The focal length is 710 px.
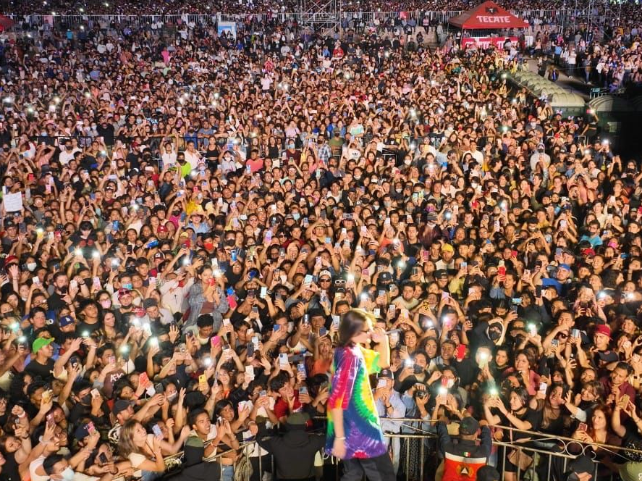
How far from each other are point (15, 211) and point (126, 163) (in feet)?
7.74

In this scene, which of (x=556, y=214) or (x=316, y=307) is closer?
(x=316, y=307)

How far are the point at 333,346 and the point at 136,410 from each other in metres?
1.82

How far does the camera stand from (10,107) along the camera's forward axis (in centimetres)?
1577

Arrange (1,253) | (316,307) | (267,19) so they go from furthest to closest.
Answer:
(267,19) > (1,253) > (316,307)

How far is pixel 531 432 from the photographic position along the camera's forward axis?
534 centimetres

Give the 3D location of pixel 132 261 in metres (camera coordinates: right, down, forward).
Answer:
(-2.16, 0.24, 8.26)

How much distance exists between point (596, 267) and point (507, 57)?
16347 mm

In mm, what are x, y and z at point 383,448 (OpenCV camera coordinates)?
(370, 1210, 4135)

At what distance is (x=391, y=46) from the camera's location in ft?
88.8

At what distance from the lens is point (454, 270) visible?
8240 mm

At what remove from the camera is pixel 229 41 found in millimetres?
26293

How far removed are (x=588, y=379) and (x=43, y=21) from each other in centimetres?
2709

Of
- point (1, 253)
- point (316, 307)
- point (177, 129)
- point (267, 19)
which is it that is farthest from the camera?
point (267, 19)

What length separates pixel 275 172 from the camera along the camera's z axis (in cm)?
1132

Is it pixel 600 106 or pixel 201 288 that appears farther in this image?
pixel 600 106

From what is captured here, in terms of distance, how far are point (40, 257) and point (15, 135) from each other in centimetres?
576

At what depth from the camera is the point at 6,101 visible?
16266 millimetres

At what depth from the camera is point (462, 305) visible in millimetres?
7612

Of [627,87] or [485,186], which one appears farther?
[627,87]

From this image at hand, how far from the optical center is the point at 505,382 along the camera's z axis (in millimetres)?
5764

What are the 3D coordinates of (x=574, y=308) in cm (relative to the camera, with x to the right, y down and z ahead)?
(258, 69, 710)

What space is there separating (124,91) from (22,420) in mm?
13451
